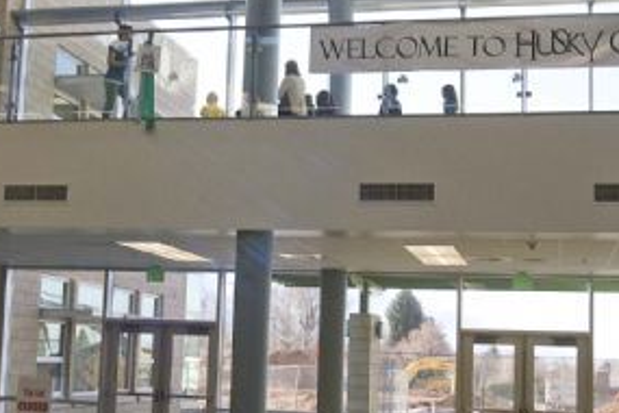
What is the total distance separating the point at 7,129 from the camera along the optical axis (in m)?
11.8

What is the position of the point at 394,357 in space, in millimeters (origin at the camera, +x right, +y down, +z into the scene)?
(1367, 2445, 17528)

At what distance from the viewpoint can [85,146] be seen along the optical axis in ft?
38.1

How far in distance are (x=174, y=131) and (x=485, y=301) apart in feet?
25.0

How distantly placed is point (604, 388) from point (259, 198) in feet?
26.7

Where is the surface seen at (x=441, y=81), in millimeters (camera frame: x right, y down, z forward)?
(1355, -1281, 11094)

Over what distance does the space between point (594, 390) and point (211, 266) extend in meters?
6.20

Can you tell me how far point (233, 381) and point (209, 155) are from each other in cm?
247

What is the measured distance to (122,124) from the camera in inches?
456

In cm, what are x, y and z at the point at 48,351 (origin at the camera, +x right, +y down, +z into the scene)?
(-436, 241, 1787)

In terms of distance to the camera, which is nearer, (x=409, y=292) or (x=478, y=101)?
(x=478, y=101)

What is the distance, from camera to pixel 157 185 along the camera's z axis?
1141 cm

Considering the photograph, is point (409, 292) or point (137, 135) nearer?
point (137, 135)

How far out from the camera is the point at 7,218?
38.3 ft

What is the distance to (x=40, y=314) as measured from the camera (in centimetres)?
1769

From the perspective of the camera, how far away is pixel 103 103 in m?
11.8

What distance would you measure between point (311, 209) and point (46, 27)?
8304 mm

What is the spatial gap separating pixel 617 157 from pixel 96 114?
5498 millimetres

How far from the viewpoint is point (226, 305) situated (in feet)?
57.4

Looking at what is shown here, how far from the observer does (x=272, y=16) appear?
41.1ft

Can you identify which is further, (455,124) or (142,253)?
(142,253)
